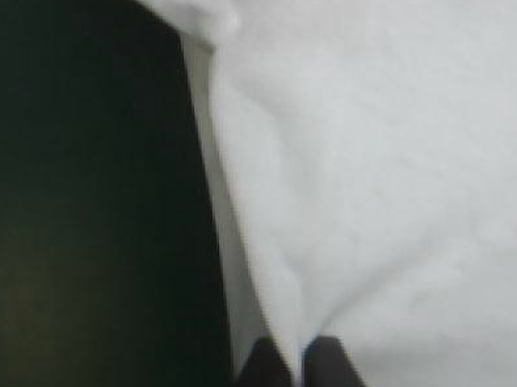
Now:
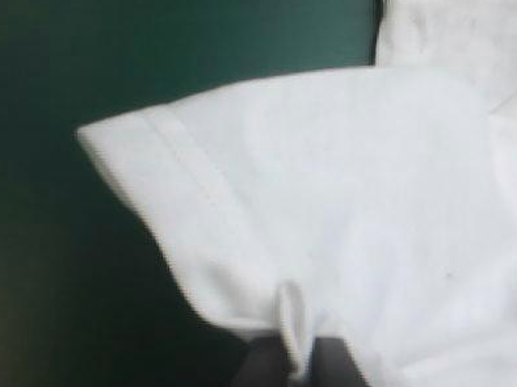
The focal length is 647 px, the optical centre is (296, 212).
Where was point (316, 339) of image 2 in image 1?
moved
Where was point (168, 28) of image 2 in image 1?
out of view
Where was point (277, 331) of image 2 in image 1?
moved
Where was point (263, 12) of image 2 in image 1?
out of view
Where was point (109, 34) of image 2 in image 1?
out of view
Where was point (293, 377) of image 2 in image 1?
on the gripper
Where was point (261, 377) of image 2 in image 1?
on the gripper
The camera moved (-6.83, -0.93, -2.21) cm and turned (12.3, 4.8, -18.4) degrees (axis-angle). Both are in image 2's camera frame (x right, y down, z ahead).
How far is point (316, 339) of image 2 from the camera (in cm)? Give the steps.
In image 1: it moved, so can't triangulate
Estimated depth ≈ 11.5 cm
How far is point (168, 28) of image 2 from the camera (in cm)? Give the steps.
In image 1: out of view, so can't triangulate
Estimated depth ≈ 20.2 cm
